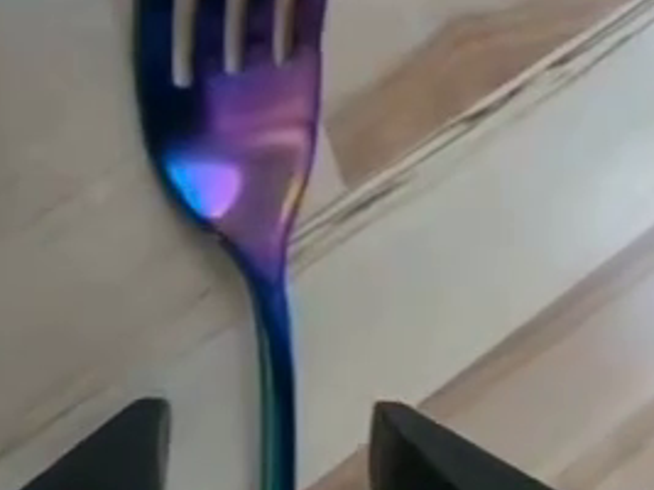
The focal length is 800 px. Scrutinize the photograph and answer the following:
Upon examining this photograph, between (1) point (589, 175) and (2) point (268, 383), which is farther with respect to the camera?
(1) point (589, 175)

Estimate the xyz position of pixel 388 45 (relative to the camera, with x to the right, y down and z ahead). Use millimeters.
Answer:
(7, -26, 108)

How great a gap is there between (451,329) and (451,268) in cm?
1.2

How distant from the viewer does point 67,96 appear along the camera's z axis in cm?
8.6

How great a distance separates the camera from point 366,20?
0.105 meters

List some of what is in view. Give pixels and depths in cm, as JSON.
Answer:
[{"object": "fork", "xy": [238, 89], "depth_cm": 9.6}]

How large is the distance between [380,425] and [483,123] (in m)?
0.048

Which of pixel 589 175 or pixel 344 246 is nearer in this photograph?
pixel 344 246

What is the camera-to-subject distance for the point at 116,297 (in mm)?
98

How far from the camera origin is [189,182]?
0.314 ft

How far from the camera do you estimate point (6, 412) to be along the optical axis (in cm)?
9.4

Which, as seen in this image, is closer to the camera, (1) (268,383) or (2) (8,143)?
(2) (8,143)

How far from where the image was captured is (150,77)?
9.0 centimetres

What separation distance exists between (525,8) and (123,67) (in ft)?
0.197

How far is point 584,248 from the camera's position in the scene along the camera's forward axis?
14.6cm

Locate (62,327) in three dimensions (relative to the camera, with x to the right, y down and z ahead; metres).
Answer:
(-0.033, 0.010, 0.095)

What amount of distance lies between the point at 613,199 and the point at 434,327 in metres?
0.040

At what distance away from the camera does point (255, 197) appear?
101mm
